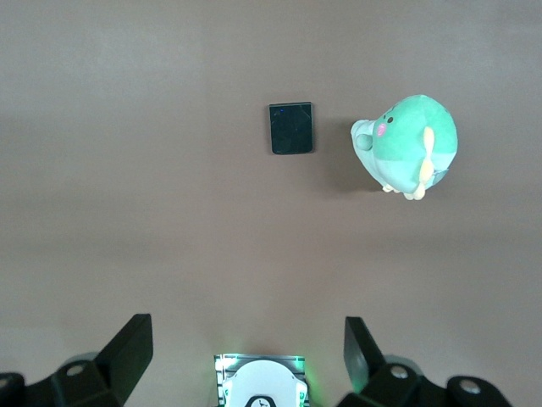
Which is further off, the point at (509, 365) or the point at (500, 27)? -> point at (509, 365)
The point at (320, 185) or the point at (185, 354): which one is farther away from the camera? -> point at (185, 354)
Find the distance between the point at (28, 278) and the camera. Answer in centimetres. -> 68.6
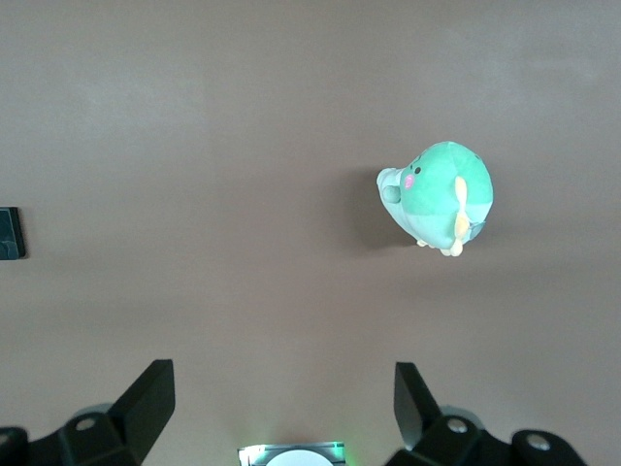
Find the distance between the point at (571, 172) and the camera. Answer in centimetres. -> 57.9
